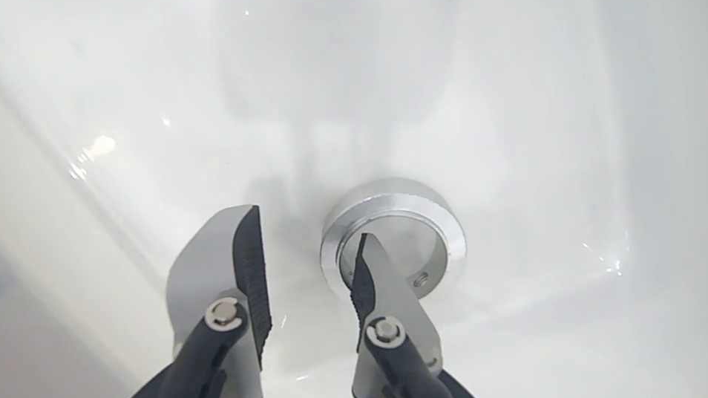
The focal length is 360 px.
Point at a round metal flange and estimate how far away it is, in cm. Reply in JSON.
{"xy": [407, 214], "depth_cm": 11.8}
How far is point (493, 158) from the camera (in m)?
0.115
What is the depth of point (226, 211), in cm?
11.2
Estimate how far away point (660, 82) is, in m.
0.098
